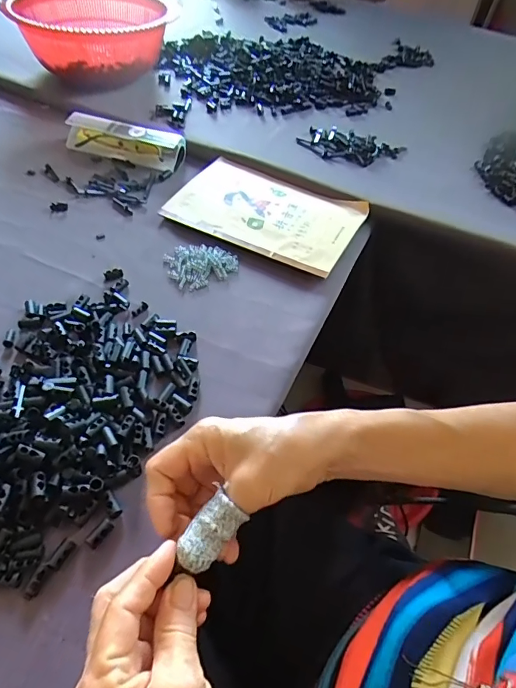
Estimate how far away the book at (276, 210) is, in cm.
53.7
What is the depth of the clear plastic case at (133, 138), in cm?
59.6
